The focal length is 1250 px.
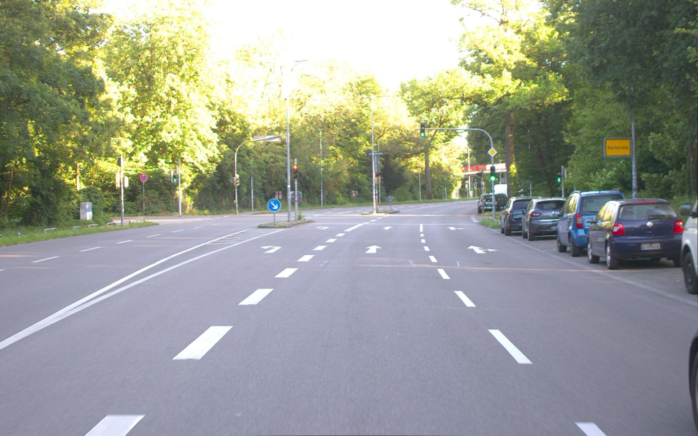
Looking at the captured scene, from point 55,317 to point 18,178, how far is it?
1939 inches

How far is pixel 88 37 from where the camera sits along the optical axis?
5527cm

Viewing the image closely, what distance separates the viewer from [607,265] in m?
27.6

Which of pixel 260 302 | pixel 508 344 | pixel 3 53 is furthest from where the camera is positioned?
pixel 3 53

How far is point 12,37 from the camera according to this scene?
46.3m

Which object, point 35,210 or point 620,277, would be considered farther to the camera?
point 35,210

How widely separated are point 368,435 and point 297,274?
16.4 m

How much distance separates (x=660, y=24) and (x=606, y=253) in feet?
50.8

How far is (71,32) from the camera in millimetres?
56715

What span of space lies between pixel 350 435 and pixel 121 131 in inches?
2238

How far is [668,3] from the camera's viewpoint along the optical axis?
40.8 metres

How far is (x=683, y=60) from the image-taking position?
39501 mm

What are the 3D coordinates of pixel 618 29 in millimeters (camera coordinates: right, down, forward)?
(9073, -6093, 41608)

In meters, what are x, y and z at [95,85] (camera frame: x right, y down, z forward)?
(-10.37, -5.25, 51.42)

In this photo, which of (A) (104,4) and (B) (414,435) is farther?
(A) (104,4)

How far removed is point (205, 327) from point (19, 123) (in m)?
33.8

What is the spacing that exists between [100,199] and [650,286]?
53.5m

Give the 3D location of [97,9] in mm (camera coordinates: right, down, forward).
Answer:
(-10862, -8869, 54409)

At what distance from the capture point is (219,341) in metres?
13.2

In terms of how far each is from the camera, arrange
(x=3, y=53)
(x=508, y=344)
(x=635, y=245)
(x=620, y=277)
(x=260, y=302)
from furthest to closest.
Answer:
1. (x=3, y=53)
2. (x=635, y=245)
3. (x=620, y=277)
4. (x=260, y=302)
5. (x=508, y=344)

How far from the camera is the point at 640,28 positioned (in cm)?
4058

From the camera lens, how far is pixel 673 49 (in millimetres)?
44127

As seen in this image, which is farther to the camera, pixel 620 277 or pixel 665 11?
pixel 665 11
